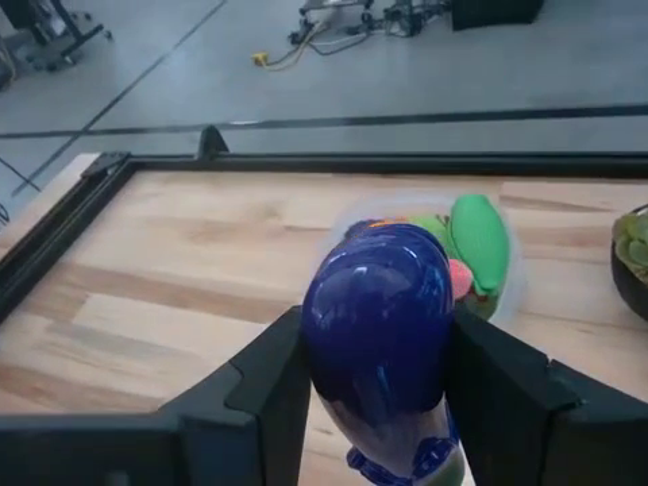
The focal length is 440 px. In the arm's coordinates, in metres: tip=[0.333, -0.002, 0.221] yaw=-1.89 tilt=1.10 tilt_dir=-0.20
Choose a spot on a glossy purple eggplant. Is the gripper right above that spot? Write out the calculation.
Glossy purple eggplant: pixel (381, 342)
Where the gripper would land: (375, 320)
Gap right in the picture ≈ 0.003 m
Gap up in the picture ≈ -0.016 m
Picture right, in the arm's axes = (cos(yaw), sin(yaw)) = (cos(-1.89), sin(-1.89)) = (-0.314, -0.949)
Picture up, in the arm's axes = (-sin(yaw), cos(yaw)) = (0.949, -0.314)
Move = gap right * picture right + gap up * picture up = 0.003 * (-0.314, -0.949) + (-0.016) * (0.949, -0.314) = (-0.016, 0.002) m
Target = tip + move = (0.333, -0.002) + (-0.016, 0.002) = (0.317, 0.000) m
Length of the move = sqrt((-0.016)^2 + 0.002^2) = 0.016 m
Lined up (within 0.02 m)? 0.016 < 0.02, so yes
